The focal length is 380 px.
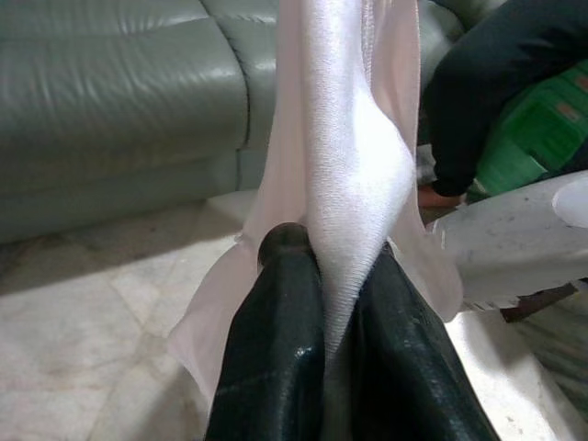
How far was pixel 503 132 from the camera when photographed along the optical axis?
1.006 m

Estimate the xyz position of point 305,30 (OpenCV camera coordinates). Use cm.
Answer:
(0.2, -3.9, 7.6)

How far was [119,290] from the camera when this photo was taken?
0.813 metres

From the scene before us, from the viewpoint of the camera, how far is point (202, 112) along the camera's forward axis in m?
0.643

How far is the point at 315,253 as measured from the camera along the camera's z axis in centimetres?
7.0

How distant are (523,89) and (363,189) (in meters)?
0.915

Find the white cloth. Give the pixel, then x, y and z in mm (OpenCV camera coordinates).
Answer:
(344, 185), at (9, -7, 70)

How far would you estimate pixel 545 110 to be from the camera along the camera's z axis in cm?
90.5

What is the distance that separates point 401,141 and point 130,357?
79.9 cm

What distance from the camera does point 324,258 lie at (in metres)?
0.068

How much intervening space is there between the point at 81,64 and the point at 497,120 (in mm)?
852

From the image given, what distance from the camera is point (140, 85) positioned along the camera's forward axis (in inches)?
23.33

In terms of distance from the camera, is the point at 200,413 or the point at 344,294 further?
the point at 200,413

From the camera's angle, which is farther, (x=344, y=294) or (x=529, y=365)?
(x=529, y=365)

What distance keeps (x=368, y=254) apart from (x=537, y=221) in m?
0.256

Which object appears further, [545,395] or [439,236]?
[545,395]

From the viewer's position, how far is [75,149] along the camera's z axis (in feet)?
1.918

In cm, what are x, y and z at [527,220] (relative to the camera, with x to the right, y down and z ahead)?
(17.0, 0.0, 27.2)
